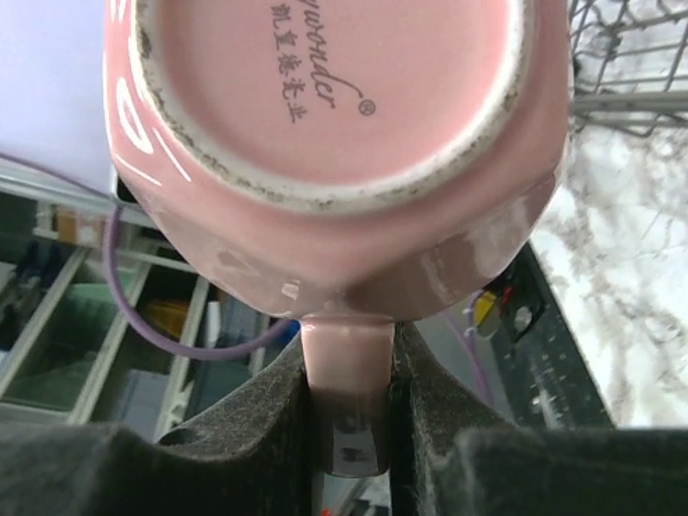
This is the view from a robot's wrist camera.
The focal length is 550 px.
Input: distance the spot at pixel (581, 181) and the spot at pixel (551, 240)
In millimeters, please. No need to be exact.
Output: About 75 mm
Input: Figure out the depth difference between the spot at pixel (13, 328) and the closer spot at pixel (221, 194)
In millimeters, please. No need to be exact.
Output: About 2526 mm
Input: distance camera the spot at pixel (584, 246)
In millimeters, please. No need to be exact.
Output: About 564 mm
